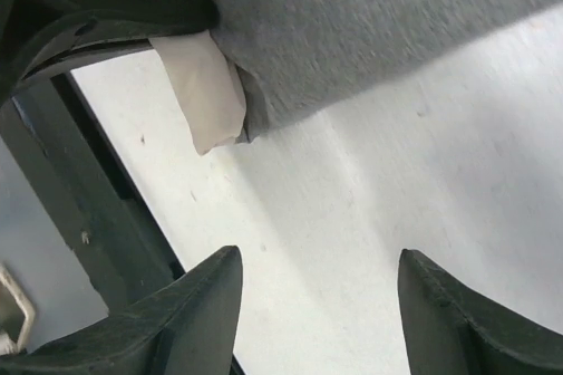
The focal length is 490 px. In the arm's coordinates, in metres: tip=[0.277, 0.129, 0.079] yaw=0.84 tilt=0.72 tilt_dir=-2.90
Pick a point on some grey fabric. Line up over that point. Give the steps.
Grey fabric: at (346, 5)
Spot straight below the gripper: (415, 182)
Offset right in the image: about -0.035 m
Offset up in the image: about 0.066 m
Image right, in the arm's axes = (cos(yaw), sin(yaw)) = (cos(0.84), sin(0.84)) = (0.667, 0.745)
Image up, in the arm's axes = (-sin(yaw), cos(yaw)) = (-0.745, 0.667)
Move = offset right * image right + offset up * image up = -0.035 * (0.667, 0.745) + 0.066 * (-0.745, 0.667) = (-0.073, 0.018) m
New position = tip + move = (0.277, 0.129) + (-0.073, 0.018) = (0.204, 0.147) m
Length of the move = sqrt((-0.073)^2 + 0.018^2) = 0.075 m
Already lined up (within 0.02 m)? 0.075 >= 0.02, so no
